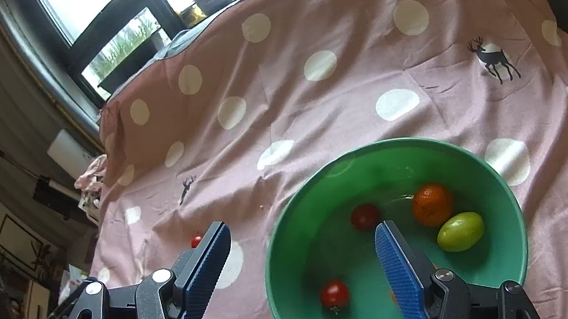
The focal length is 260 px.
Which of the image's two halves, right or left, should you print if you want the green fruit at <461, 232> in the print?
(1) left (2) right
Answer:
(2) right
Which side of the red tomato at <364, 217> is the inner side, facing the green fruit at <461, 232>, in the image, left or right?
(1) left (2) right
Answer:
(2) right
